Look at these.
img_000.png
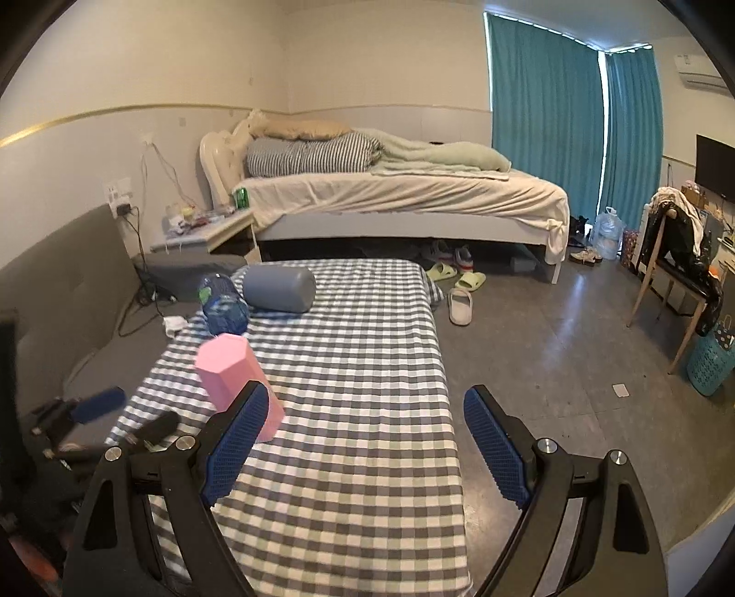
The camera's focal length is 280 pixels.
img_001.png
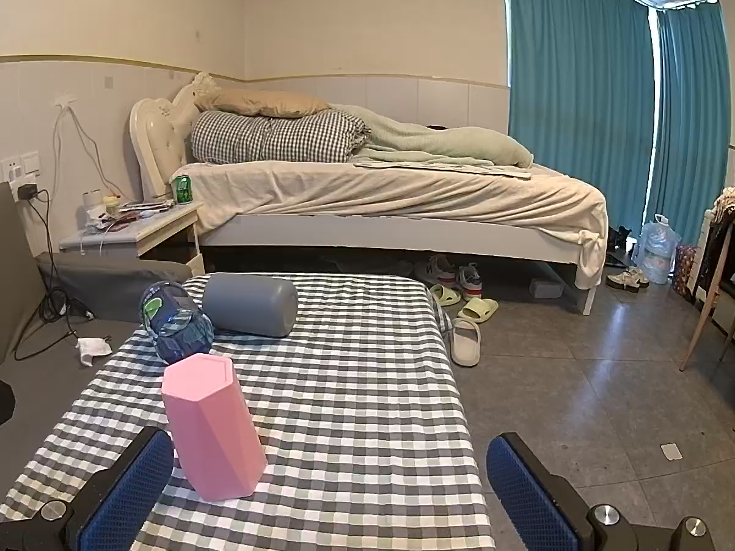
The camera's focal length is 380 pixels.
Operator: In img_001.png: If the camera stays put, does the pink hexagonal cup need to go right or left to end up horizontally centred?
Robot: Right
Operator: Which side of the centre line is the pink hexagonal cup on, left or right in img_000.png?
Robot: Left
